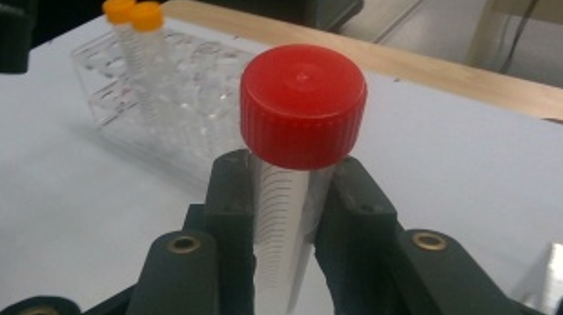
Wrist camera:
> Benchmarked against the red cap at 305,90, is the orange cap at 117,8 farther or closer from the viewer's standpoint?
farther
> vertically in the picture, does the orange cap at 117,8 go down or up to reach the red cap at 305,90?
down
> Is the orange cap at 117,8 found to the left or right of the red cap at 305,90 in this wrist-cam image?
left
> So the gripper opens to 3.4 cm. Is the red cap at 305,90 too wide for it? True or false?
false
